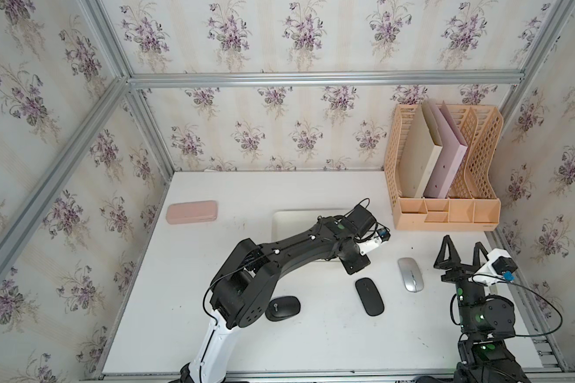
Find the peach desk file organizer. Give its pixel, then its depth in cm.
(472, 203), 102.4 cm
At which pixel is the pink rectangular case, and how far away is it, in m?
(207, 211), 1.090 m
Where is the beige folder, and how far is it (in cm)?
(420, 144), 102.5 cm
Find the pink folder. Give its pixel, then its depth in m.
(454, 146), 0.896 m
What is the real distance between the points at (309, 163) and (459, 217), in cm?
56.7
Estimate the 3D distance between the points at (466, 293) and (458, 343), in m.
0.105
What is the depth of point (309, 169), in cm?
125.9
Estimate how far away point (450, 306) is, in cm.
74.9
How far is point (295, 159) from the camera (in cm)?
123.3
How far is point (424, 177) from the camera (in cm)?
95.8
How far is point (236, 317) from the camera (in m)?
0.525
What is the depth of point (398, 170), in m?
1.233
